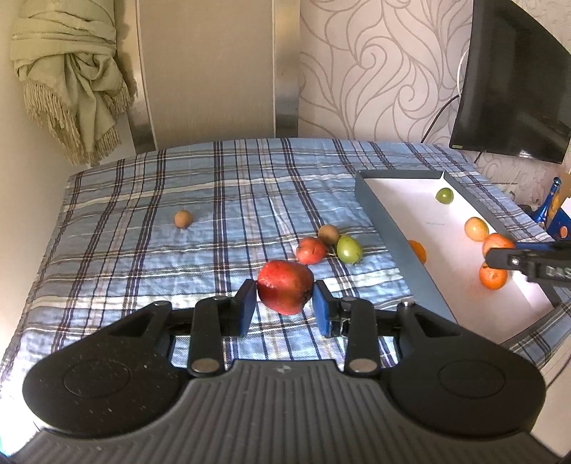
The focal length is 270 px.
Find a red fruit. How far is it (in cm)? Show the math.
Position in the image: (310, 250)
Edges: (296, 251), (328, 251)
Size in pixels = 328 - 296 = 32 px
Actual size ≈ 3.5 cm
Distance = focal length * actual size / size in pixels = 270 * 3.5 / 32 = 29.5 cm
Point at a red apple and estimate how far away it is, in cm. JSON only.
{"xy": [285, 291], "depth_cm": 14.0}
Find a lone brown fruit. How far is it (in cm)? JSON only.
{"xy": [183, 218], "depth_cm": 33.0}
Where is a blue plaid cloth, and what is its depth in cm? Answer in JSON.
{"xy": [143, 250], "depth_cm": 30.2}
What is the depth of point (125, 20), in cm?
35.3
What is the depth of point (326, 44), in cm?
51.3
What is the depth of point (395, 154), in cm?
51.8
